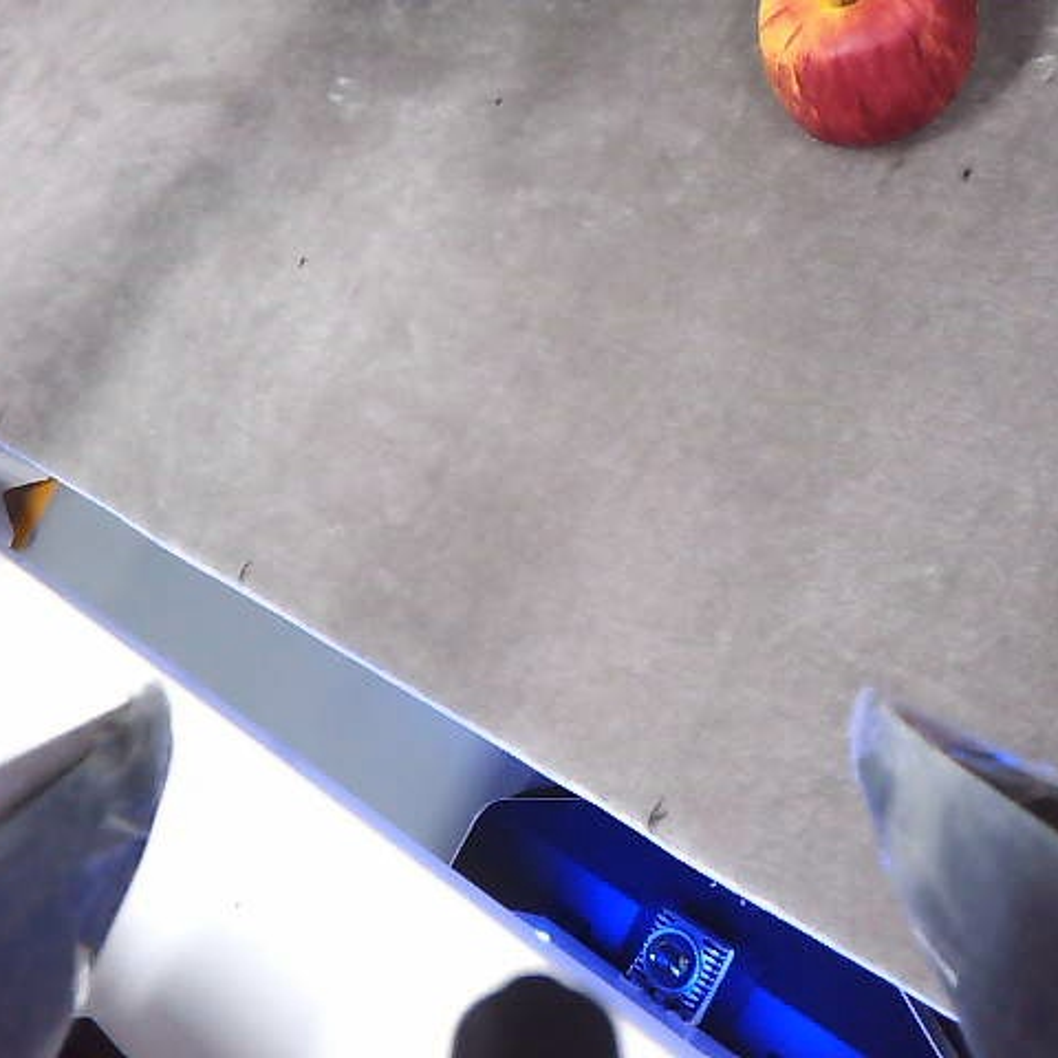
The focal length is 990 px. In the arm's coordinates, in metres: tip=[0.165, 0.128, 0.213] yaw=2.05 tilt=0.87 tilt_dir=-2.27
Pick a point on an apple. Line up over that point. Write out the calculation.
Apple: pixel (865, 65)
Spot straight below the gripper: (794, 861)
Error right in the picture ≈ 0.059 m
Error up in the picture ≈ 0.237 m
Picture right, in the arm's axes = (cos(yaw), sin(yaw)) = (cos(2.05), sin(2.05)) = (-0.461, 0.887)
Picture up, in the arm's axes = (-sin(yaw), cos(yaw)) = (-0.887, -0.461)
Move = error right · picture right + error up · picture up = 0.059 · (-0.461, 0.887) + 0.237 · (-0.887, -0.461) = (-0.237, -0.057) m
Goal = tip + move = (0.165, 0.128) + (-0.237, -0.057) = (-0.072, 0.071) m
Distance to move = √((-0.237)² + (-0.057)²) = 0.244 m
Already lined up (within 0.02 m)? 0.244 ≥ 0.02, so no
